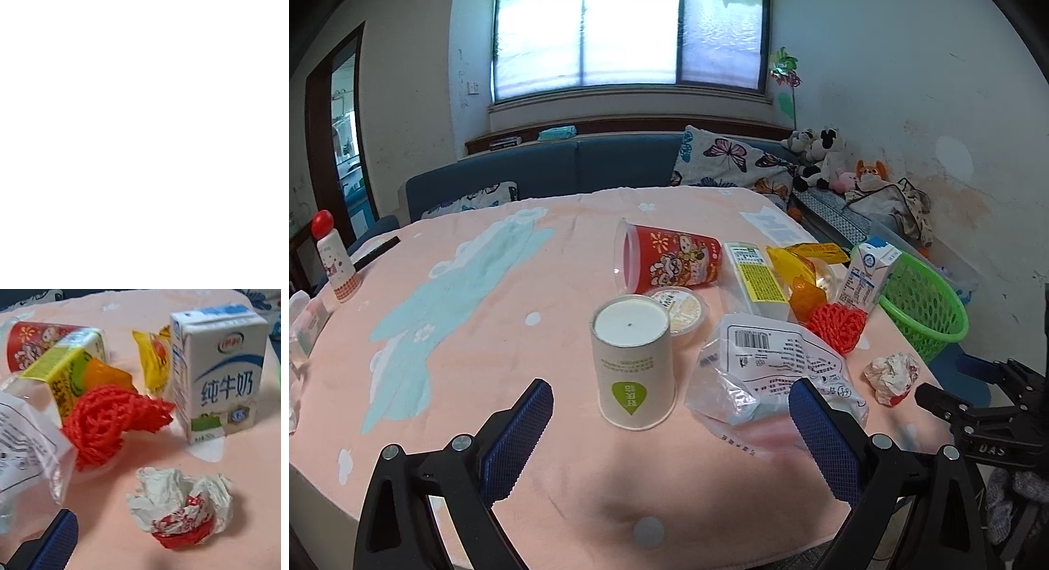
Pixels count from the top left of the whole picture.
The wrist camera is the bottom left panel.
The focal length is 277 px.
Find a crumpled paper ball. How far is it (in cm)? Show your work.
Location: (180, 506)
Endpoints: (127, 498), (231, 511)
Size in pixels = sqrt((231 - 127)**2 + (511 - 498)**2) = 105 px
Real size ~ 6.1 cm
Depth = focal length * real size / size in pixels = 277 * 6.1 / 105 = 16.1 cm
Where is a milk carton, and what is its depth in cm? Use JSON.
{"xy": [219, 373], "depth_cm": 19.7}
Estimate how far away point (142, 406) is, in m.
0.188
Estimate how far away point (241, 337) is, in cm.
18.0
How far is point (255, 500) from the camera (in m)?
0.198
